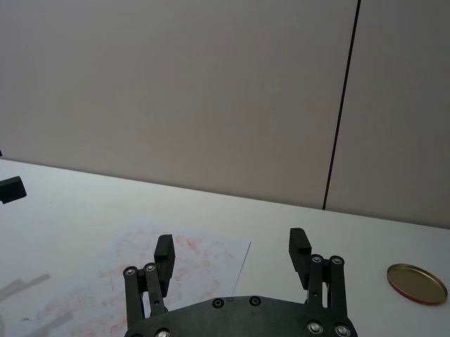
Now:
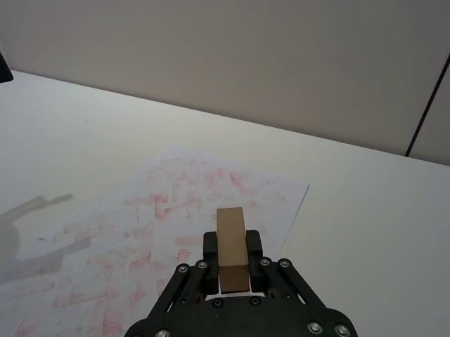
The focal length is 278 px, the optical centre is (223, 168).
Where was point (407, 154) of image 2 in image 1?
[323, 208]
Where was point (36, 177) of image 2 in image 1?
[11, 262]
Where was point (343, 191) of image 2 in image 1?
[276, 244]
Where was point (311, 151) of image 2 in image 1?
[251, 212]
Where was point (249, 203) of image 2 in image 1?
[204, 263]
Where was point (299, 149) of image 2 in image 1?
[241, 212]
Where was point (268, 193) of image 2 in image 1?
[218, 253]
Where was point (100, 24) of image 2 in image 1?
[65, 115]
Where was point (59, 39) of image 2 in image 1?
[22, 126]
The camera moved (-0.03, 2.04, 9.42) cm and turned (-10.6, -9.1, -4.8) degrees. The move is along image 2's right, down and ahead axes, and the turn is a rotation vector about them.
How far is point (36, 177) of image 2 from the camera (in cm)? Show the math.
Same point in image 1: (11, 262)
Lens distortion: small
Without the rotation = (11, 262) rotated by (10.6, 9.1, 4.8) degrees = (76, 187)
Parallax in x = 76 − 36 = 40 px
Pixels from centre = 76 − 223 = -147 px
Depth = (focal length × move right − pixels from centre × move ahead) / parallax = (278 × (-0.03) − (-147) × 9.42) / 40 = (-8.34 − (-1384.74)) / 40 = 1376.4 / 40 = 34.4 cm
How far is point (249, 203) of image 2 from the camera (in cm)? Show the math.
Same point in image 1: (204, 263)
Lens distortion: small
Without the rotation = (204, 263) rotated by (10.6, 9.1, 4.8) degrees = (243, 208)
Parallax in x = 243 − 249 = -6 px, too small to triangulate
Depth ≈ 31.8 cm
